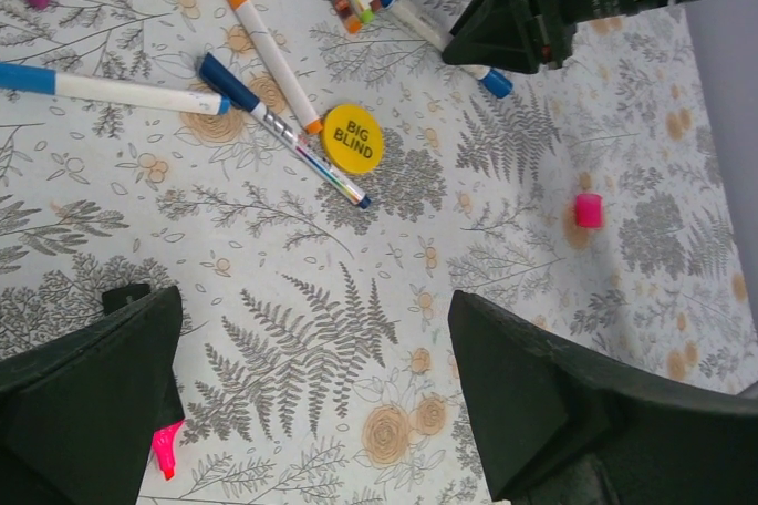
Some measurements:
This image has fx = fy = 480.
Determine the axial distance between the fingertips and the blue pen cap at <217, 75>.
177 millimeters
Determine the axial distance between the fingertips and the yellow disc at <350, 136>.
189 millimeters
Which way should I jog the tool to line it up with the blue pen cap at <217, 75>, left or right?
left
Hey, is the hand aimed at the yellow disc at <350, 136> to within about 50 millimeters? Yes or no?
no
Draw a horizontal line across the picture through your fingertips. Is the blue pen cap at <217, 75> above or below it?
above
